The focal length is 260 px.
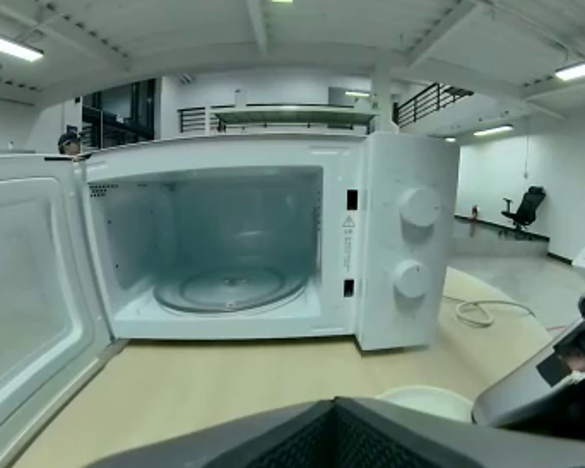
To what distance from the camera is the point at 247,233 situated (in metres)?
0.551

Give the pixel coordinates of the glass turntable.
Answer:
[214, 291]

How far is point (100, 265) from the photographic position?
0.979ft

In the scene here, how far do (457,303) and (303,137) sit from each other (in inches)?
15.93

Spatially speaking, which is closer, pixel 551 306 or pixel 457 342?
pixel 457 342

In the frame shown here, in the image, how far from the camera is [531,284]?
2301 mm

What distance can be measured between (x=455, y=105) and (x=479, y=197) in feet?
7.191

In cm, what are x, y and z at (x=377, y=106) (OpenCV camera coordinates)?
(105.4, -169.9, 315.7)

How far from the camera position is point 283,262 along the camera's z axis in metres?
0.527

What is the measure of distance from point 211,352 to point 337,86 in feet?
20.503

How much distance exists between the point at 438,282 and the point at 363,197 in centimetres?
13.1

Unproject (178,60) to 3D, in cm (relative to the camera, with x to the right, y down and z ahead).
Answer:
(-154.3, -231.8, 312.2)

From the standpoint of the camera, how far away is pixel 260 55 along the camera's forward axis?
3.117m

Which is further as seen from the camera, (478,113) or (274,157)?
(478,113)

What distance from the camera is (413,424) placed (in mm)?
61

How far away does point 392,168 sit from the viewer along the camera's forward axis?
24.0 centimetres

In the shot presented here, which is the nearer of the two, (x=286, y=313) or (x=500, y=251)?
(x=286, y=313)

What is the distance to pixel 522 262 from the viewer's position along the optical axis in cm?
314.3
